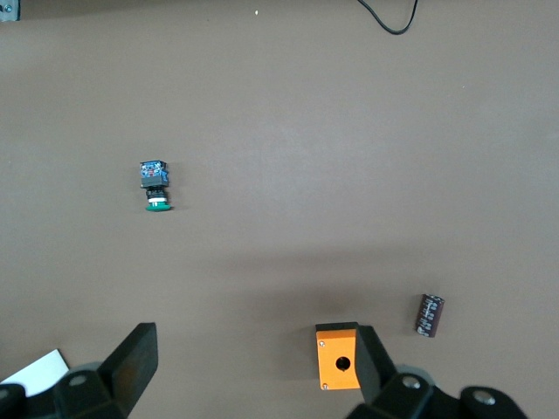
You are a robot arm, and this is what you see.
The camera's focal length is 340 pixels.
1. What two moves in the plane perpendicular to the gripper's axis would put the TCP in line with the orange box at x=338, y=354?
Go 9.9 cm to the right and 19.7 cm down.
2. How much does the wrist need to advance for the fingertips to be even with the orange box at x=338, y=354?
Around 32.3 cm to go.
